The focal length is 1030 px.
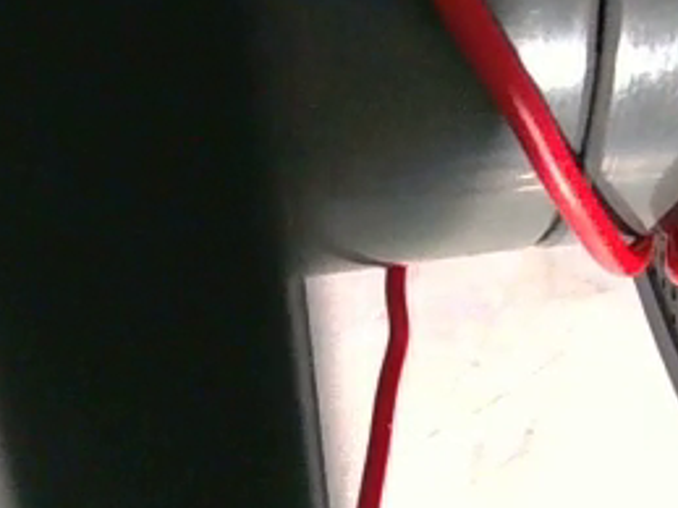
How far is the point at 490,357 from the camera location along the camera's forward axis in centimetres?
31.9

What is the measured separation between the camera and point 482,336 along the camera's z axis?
321 mm

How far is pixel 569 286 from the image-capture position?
1.047 ft

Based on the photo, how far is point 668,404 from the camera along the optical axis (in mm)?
309

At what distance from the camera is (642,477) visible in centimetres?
30.7

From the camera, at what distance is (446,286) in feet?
1.07

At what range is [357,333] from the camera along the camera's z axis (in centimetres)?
32.6

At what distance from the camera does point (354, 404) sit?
1.058ft

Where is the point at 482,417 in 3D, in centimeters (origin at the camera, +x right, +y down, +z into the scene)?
(4.4, 5.0, 31.7)

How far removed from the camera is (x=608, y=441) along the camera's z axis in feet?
1.02
